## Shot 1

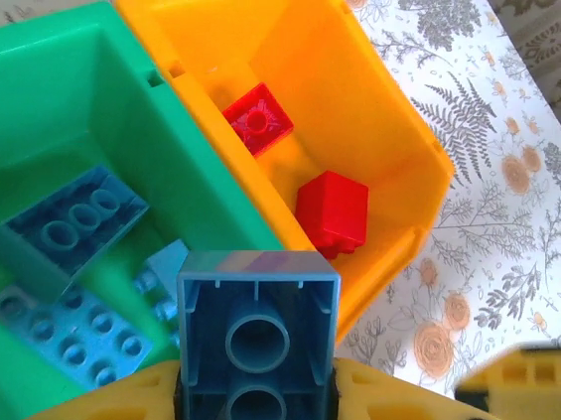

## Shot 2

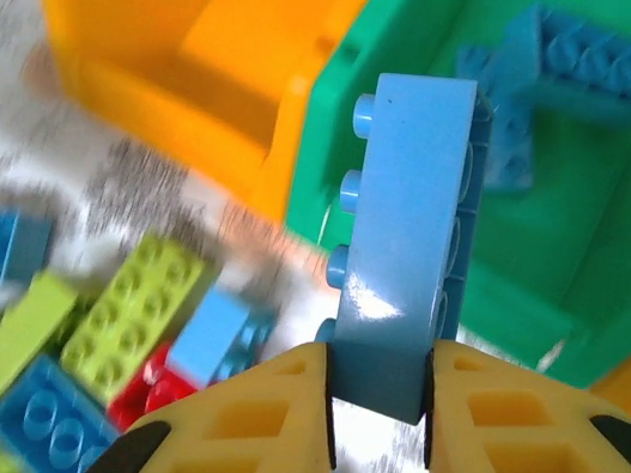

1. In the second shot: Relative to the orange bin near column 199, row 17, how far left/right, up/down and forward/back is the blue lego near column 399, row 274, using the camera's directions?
right 9.6 cm, down 10.5 cm, back 16.0 cm
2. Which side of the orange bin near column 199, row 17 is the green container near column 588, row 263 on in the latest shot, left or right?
right
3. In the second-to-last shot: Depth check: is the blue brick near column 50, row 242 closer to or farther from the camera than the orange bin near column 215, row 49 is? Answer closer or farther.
closer
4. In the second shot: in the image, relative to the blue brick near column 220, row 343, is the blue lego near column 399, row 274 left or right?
right
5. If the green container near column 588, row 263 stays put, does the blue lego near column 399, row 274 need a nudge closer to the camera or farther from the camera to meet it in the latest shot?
farther
